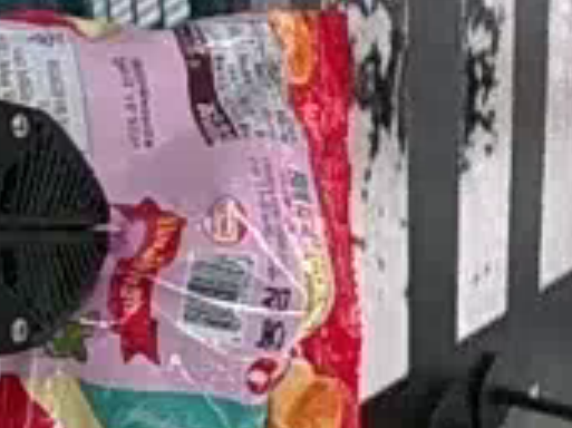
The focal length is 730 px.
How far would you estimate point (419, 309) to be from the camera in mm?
2375

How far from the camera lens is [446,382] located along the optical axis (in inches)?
101.42

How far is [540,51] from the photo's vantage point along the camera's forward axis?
2.860 m

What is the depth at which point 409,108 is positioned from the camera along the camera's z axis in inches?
86.54

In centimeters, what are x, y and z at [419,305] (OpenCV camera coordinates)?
(44.4, 30.5, 237.1)

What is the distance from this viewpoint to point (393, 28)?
2.082 metres

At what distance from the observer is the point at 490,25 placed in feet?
8.259

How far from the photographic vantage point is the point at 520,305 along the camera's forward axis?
9.804 ft

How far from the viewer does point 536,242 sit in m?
3.055

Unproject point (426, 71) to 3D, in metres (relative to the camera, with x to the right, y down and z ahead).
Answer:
(0.439, -0.442, 2.239)

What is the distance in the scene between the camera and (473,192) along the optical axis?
256.9 centimetres

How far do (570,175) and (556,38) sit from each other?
2.134 ft

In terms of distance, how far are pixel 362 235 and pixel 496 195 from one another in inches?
34.16

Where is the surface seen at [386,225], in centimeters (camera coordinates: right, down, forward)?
(30.4, 3.6, 217.2)
